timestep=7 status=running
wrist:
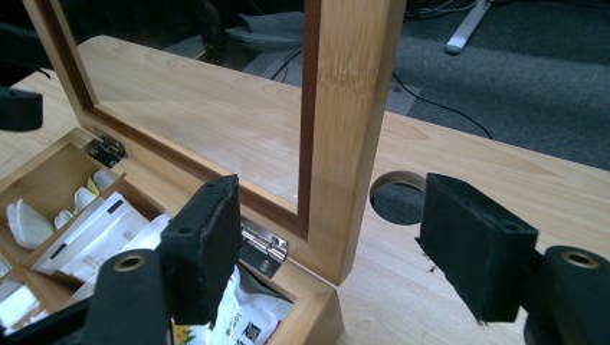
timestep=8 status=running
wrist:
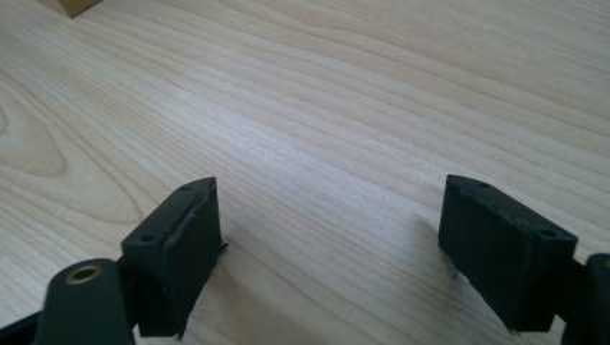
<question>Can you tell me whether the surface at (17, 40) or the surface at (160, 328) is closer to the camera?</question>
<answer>the surface at (160, 328)</answer>
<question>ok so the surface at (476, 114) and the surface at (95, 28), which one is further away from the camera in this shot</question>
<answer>the surface at (95, 28)</answer>
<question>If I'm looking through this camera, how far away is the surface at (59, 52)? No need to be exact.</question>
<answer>15cm</answer>
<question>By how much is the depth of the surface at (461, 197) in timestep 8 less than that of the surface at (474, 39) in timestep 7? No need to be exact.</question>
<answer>136cm</answer>
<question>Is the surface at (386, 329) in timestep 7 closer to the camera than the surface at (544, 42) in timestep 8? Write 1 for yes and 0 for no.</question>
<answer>0</answer>
